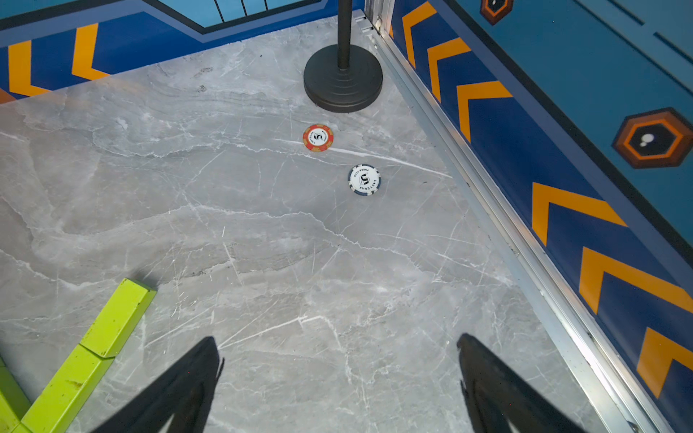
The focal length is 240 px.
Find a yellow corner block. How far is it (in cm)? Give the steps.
Pixel: (107, 336)
Edge pixels: (103, 308), (134, 327)
Size in pixels = √((134 − 103)² + (327 − 308)²) = 36 px
Actual size ≈ 3.3 cm
Depth = focal length × actual size / size in pixels = 240 × 3.3 / 36 = 22.0 cm
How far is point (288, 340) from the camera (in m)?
0.236
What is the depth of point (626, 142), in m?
0.205
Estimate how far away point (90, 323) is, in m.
0.242
